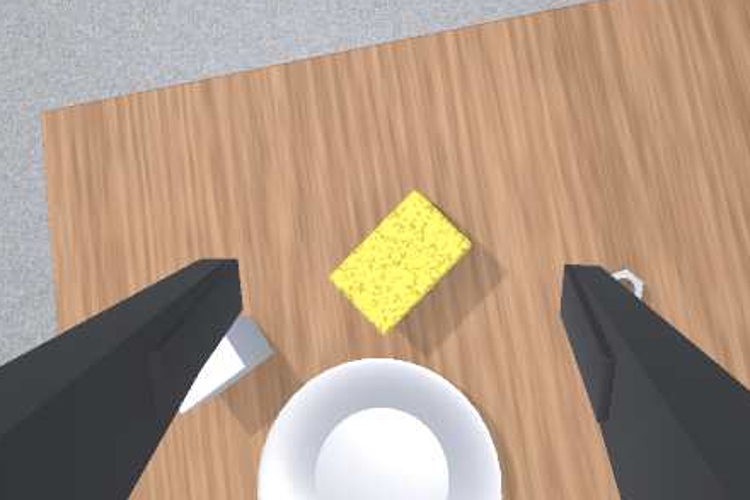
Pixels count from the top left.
Prompt: Teleop check: in the wrist view, should I jog up or down to line up with the block at (229, 362), and how far, in cm?
Response: 16.8 centimetres down.

Prompt: Left or right: where is the block at (229, 362) relative to the jaws?
Response: Left.

Prompt: How far ahead along the tool axis is the plate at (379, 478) from the TCP, in cm?
Response: 20.4 centimetres.

Prompt: I need to know whether the sponge at (401, 261) is less than 10 centimetres from the hand's fingertips. (Y/N)
Response: N.

